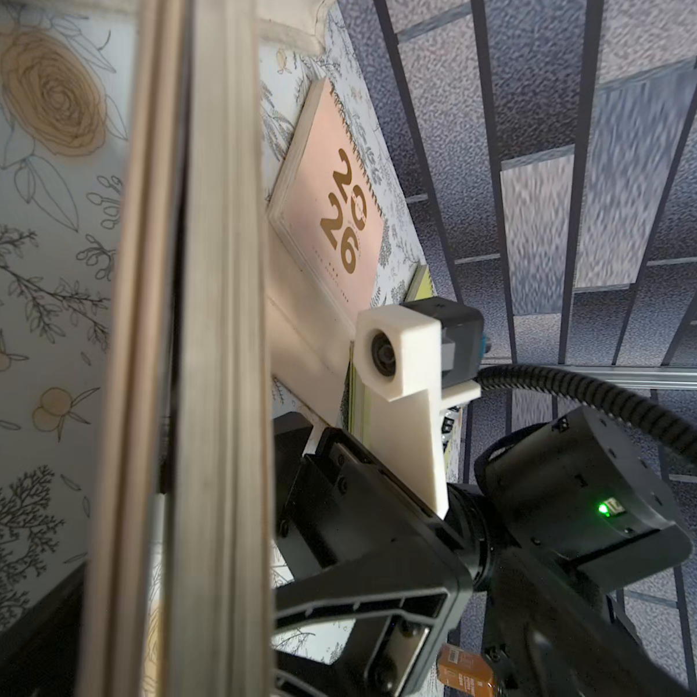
<question>For the next grasp on the peach-pink spiral-bound calendar at 325,216, shift left or shift right? Format: JSON</question>
<answer>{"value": "right"}</answer>
<question>how much further does the gripper need to advance to be level with the peach-pink spiral-bound calendar at 325,216
Give it in centimeters. Format: JSON</question>
<answer>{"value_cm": 24.6}</answer>
